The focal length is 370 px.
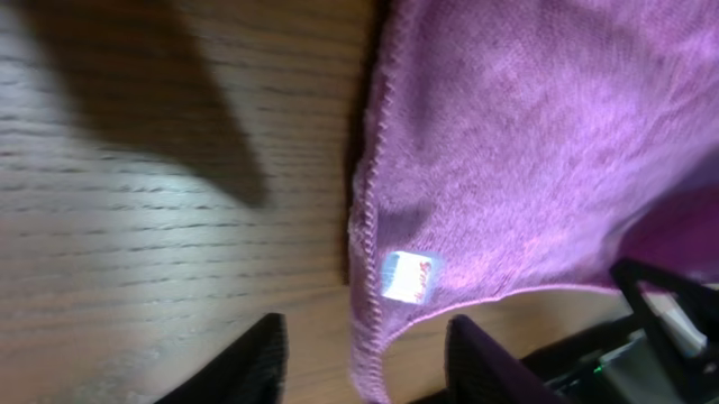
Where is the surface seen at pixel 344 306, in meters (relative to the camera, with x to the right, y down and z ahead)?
(-0.008, 0.047, 0.163)

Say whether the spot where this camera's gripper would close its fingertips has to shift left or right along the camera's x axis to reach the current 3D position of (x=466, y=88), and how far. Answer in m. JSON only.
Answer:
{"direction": "right", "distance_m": 0.031}

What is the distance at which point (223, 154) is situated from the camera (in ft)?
0.290

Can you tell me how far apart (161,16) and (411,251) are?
10.8cm

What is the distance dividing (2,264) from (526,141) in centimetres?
15.3

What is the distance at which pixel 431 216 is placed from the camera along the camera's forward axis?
0.439ft

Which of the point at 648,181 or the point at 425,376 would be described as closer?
the point at 648,181

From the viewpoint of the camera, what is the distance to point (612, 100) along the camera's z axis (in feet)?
0.433

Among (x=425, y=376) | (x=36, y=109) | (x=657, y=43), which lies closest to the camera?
(x=36, y=109)

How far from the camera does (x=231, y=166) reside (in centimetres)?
9.2

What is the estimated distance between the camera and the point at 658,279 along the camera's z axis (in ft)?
0.670

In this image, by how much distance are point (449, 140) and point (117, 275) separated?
103mm

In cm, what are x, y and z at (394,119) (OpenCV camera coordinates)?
(0.9, -2.2, 9.8)

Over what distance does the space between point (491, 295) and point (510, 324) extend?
0.292ft

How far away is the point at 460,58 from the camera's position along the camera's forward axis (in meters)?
0.097

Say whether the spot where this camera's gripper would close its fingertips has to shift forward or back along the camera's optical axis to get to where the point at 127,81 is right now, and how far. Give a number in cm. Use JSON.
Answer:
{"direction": "back", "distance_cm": 2.6}

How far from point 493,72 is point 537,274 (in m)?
0.148

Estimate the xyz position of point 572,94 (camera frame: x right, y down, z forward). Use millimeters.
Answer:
(71, -36, 122)

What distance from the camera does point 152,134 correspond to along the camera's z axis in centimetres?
7.8

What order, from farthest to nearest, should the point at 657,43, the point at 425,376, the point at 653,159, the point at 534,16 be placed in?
the point at 425,376, the point at 653,159, the point at 657,43, the point at 534,16

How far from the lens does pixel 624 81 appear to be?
0.418ft

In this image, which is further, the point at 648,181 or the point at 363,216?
the point at 648,181

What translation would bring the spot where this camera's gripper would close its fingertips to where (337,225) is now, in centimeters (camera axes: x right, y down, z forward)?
(-0.7, -2.6, 2.9)

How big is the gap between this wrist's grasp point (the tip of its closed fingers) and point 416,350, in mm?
157

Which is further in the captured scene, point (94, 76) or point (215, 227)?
point (215, 227)

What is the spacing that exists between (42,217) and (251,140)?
0.159ft

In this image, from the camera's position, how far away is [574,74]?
0.380ft
